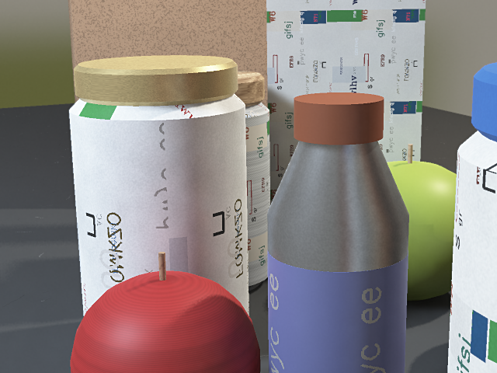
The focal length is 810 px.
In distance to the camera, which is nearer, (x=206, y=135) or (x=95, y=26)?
(x=206, y=135)

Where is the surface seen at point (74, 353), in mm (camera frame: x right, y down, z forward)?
(-62, 59, 288)

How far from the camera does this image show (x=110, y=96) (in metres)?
0.33

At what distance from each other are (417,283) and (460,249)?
0.737 ft

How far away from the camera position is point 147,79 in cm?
32.7

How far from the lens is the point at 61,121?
105.5cm

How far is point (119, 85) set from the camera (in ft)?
1.08

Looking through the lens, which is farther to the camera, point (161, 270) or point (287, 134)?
point (287, 134)

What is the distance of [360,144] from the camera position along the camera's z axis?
0.863 feet

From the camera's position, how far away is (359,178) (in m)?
0.26

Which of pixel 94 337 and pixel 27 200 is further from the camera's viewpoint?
pixel 27 200

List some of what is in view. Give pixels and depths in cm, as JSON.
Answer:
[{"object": "jar", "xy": [160, 171], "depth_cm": 33.3}]

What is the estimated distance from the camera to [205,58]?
37.3cm

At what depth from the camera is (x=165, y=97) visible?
33.0 centimetres

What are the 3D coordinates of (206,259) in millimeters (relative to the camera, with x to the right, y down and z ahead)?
(-18, 32, 349)

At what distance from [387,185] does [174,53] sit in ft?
1.26

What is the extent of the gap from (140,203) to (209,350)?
0.281ft

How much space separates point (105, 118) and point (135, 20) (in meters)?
0.29
